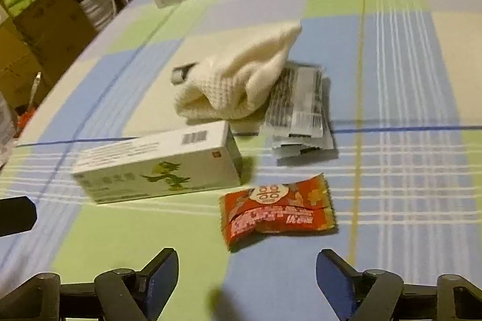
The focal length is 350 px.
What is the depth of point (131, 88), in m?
0.376
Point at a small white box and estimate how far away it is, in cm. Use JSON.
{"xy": [194, 158], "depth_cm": 22.6}
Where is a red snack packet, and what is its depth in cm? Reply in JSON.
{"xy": [292, 206], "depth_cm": 20.1}
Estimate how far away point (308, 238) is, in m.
0.198
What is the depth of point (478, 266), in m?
0.152
